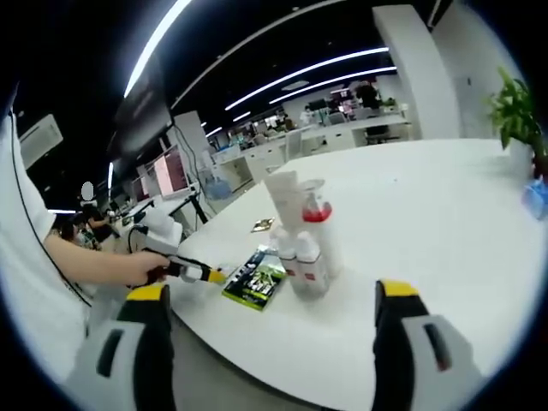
Operator: Depth reading at the spot at x=245, y=104?
1. 5.01 m
2. 10.21 m
Robot: 1. 5.01 m
Operator: Length of the straight line joining the pouch at x=257, y=276 and the upright white tube at x=283, y=205?
1. 0.68 m
2. 0.16 m
3. 0.34 m
Robot: 2. 0.16 m
Operator: Tell me the distance from the viewpoint to the pouch at x=257, y=276.
1. 0.34 m
2. 2.02 m
3. 0.62 m
4. 1.12 m
Robot: 1. 0.34 m
Operator: How far away does the spot at x=294, y=133 sit from the point where this was shot?
1. 4.18 m
2. 2.08 m
Robot: 2. 2.08 m
Operator: Any idea how far the spot at x=294, y=133 is from the spot at x=373, y=137?
1. 3.22 m
2. 1.63 m
Robot: 2. 1.63 m
Operator: is the spot at x=301, y=98 closer than 8 m to the camera
1. Yes
2. No
Robot: 1. Yes
Operator: Please tell me the depth of the spot at x=246, y=259 as seen from the camera.
1. 0.73 m
2. 0.42 m
Robot: 2. 0.42 m
